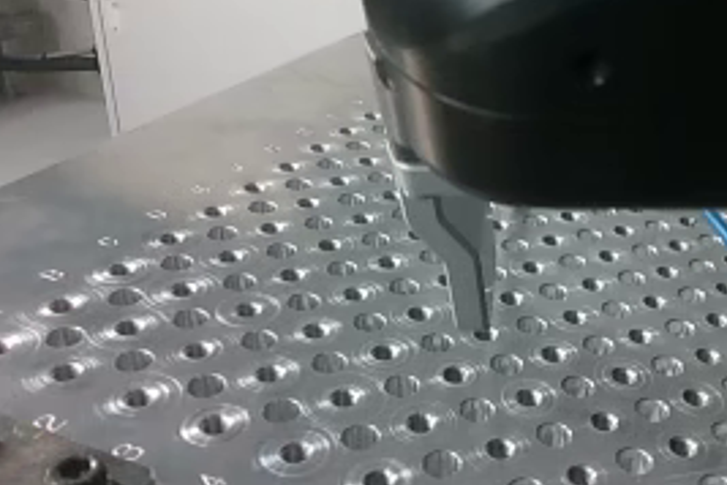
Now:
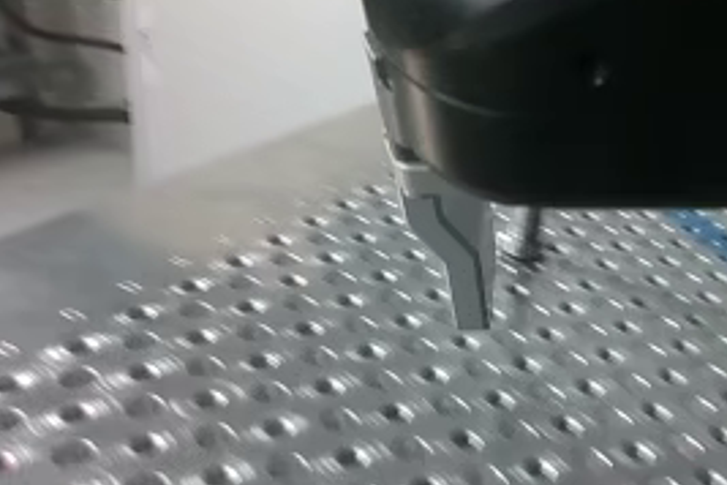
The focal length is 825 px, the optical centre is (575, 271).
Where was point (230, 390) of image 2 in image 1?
[219, 341]
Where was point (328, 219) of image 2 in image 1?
[303, 164]
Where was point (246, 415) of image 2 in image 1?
[238, 363]
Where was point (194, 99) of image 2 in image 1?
[160, 43]
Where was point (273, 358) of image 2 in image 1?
[260, 307]
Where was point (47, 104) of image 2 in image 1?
[10, 56]
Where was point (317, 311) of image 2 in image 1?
[299, 258]
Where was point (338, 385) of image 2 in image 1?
[328, 330]
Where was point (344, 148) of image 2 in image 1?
[316, 90]
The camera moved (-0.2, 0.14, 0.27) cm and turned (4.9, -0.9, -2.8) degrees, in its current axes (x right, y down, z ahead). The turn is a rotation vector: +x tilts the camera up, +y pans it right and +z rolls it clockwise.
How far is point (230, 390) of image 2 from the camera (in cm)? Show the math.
In image 1: (219, 341)
Lens distortion: small
With the camera's turn undone = (219, 341) rotated by (-4.9, 0.9, 2.8) degrees = (226, 395)
Parallax in y = 395 - 390 = 5 px, too small to triangulate
Depth by eye ≈ 21.0 cm
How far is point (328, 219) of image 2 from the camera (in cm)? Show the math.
In image 1: (303, 164)
Lens distortion: small
With the camera's turn undone = (303, 164) rotated by (-4.9, 0.9, 2.8) degrees = (323, 223)
Parallax in x = 323 - 328 = -5 px, too small to triangulate
Depth by eye ≈ 30.6 cm
